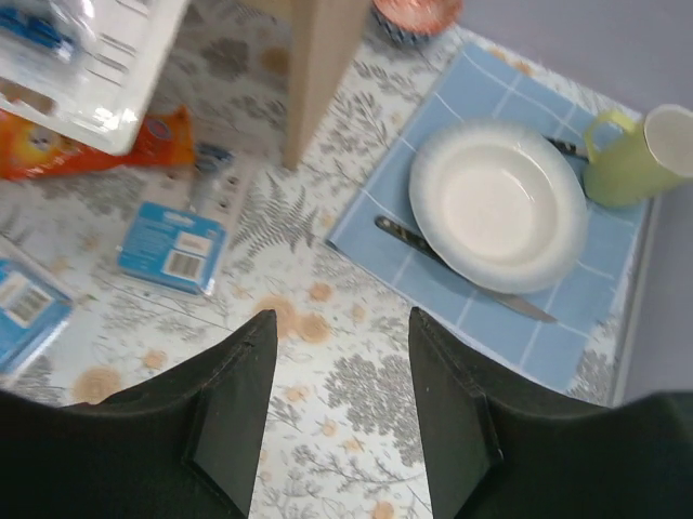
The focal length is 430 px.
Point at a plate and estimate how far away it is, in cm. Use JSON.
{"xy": [499, 205], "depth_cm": 49.7}
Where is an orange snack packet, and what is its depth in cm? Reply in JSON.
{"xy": [35, 151], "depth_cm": 40.0}
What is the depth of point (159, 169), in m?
0.452
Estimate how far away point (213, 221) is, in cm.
44.7
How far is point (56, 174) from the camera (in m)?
0.410
